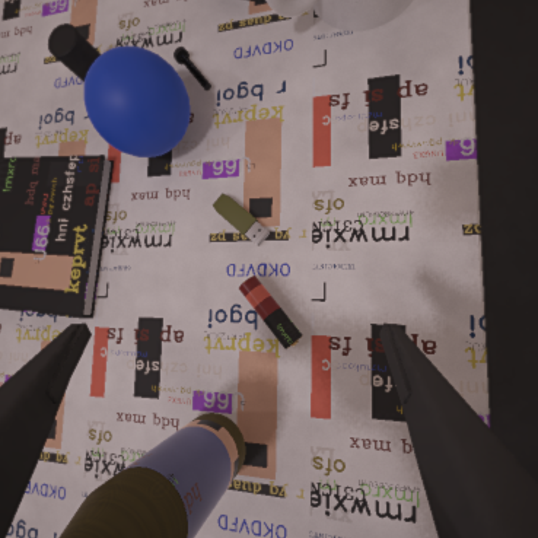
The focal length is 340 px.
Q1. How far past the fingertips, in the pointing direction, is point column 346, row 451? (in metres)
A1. 0.009 metres.

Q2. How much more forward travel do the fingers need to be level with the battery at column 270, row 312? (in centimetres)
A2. 6.8 centimetres.

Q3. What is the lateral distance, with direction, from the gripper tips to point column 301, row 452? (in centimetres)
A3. Right 3.2 centimetres.

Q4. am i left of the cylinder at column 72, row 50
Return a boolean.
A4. False

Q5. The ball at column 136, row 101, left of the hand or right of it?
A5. Left.

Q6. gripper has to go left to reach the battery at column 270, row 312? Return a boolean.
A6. False

